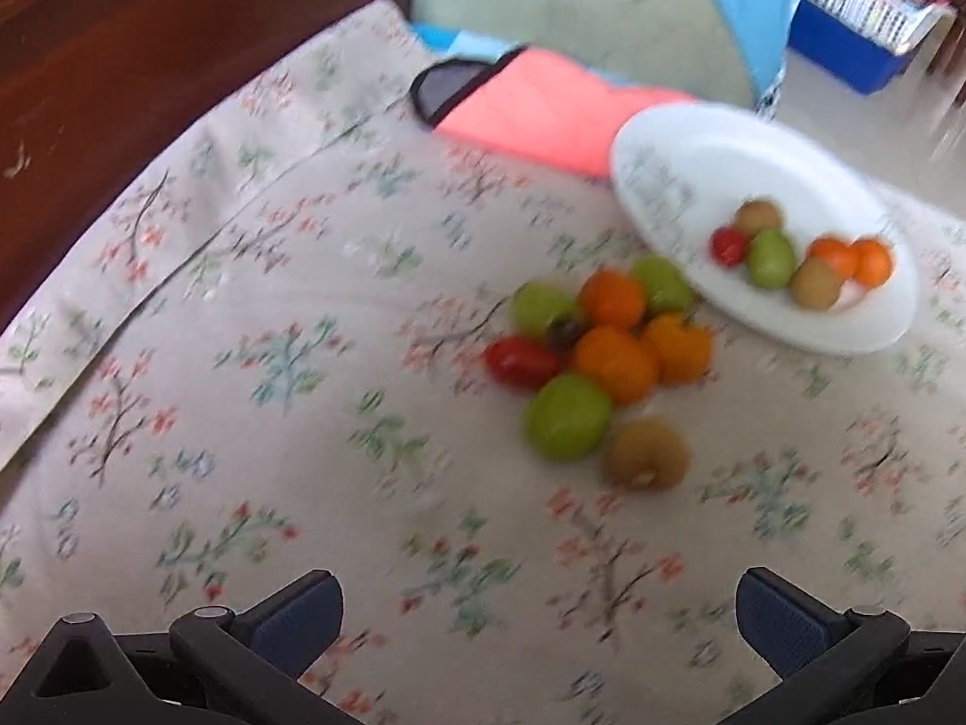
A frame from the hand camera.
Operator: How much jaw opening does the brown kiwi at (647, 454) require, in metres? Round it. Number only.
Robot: 0.03
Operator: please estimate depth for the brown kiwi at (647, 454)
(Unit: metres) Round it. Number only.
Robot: 0.22
